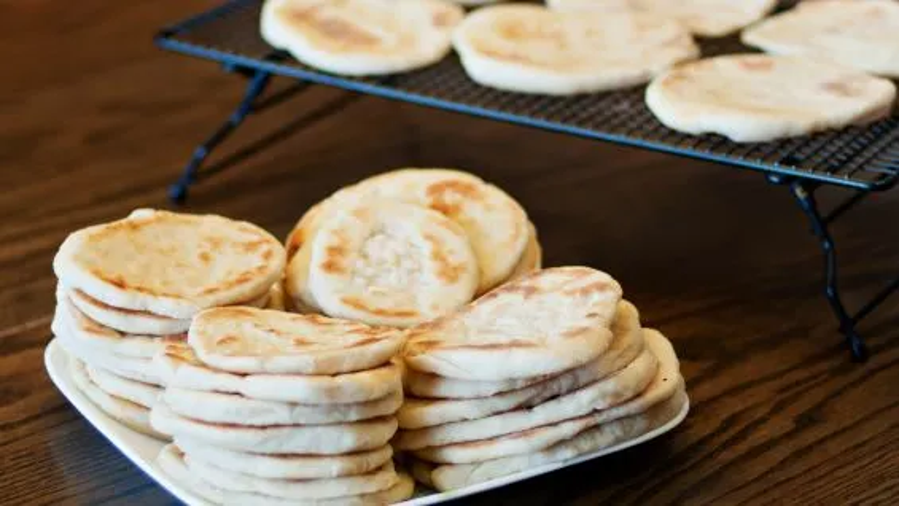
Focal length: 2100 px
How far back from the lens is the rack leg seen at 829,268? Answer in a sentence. The camera sees the rack leg seen at 829,268 at a depth of 97.7cm.
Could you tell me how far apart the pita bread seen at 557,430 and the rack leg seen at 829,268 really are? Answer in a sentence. Measured point to point, the pita bread seen at 557,430 and the rack leg seen at 829,268 are 20.5cm apart.
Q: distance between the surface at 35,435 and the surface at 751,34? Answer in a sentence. The surface at 751,34 lies at a distance from the surface at 35,435 of about 46.7cm.
